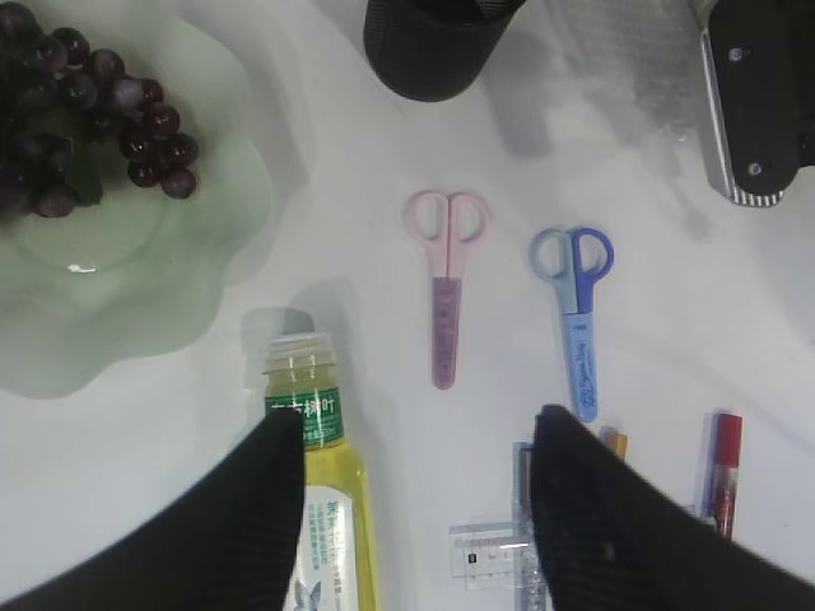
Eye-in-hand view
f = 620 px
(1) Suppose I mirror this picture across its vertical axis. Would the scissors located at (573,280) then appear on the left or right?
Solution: left
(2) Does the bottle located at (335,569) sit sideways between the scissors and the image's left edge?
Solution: yes
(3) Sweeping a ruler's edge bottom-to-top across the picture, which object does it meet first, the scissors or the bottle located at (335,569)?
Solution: the bottle
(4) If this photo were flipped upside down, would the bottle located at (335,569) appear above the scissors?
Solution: yes
